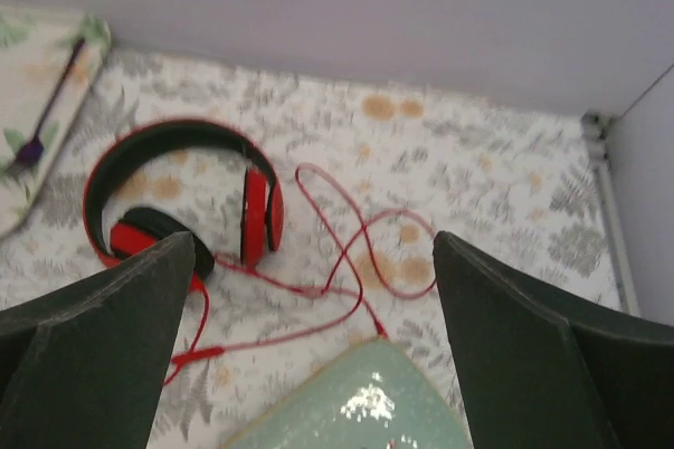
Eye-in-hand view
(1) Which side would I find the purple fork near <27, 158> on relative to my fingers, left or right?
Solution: Left, judging by the image.
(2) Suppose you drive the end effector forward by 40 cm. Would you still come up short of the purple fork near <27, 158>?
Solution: No.
